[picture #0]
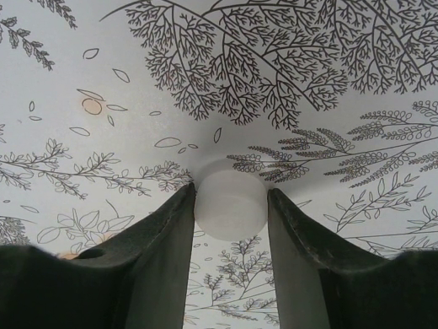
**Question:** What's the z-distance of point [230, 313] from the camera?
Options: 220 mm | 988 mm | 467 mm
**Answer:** 220 mm

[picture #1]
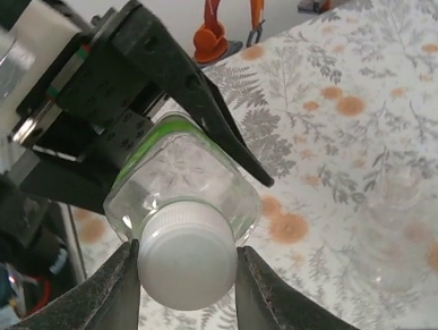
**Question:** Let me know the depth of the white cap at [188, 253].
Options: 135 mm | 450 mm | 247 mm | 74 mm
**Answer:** 135 mm

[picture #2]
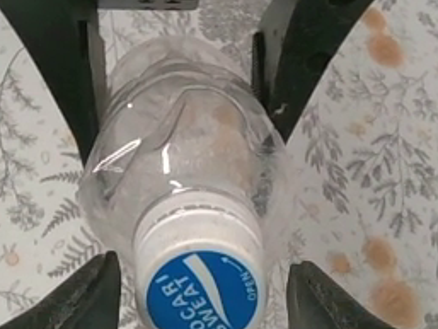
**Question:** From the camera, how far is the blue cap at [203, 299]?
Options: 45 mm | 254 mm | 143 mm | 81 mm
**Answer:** 143 mm

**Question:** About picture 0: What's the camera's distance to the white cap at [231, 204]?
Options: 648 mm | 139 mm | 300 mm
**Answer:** 139 mm

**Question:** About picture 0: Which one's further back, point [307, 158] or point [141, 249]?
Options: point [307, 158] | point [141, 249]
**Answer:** point [307, 158]

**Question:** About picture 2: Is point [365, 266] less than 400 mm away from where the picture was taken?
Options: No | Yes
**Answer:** No

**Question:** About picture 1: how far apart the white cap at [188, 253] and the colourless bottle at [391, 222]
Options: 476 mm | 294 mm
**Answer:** 294 mm

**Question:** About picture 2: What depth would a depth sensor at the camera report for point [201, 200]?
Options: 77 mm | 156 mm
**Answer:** 156 mm

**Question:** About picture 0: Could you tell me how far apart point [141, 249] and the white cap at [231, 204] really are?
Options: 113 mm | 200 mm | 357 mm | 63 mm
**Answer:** 63 mm

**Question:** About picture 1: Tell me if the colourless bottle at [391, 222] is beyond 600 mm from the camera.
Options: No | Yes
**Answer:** No

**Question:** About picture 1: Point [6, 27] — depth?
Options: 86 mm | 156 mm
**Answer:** 156 mm

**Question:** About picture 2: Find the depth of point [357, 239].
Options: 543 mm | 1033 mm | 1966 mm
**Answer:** 543 mm

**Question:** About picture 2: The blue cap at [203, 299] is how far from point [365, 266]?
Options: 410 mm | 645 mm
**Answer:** 410 mm

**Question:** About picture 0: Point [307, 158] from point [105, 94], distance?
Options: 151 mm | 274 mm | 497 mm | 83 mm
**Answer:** 83 mm

